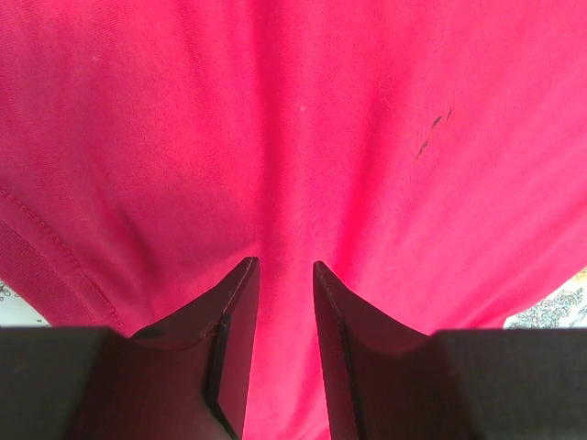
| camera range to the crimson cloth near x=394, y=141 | 17.5 cm |
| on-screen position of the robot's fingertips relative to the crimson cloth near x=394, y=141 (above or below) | below |
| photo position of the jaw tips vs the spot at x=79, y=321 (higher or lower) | higher |
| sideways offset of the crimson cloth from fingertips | 5.4 cm to the right |
